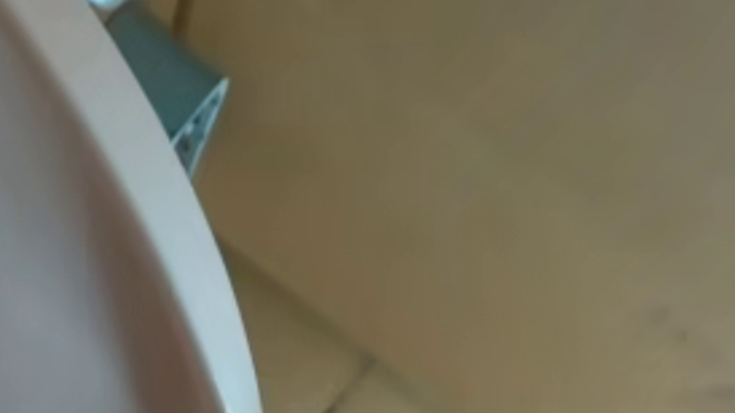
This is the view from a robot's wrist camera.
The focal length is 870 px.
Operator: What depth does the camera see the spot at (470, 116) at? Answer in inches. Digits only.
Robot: 28.7
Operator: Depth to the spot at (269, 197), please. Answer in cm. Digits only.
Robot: 105.7
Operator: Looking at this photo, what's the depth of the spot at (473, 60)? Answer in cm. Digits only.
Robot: 66.9
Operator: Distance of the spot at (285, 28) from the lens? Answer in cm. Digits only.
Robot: 77.4
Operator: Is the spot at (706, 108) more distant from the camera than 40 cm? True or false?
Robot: true
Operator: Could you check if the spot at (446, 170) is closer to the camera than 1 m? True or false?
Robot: true
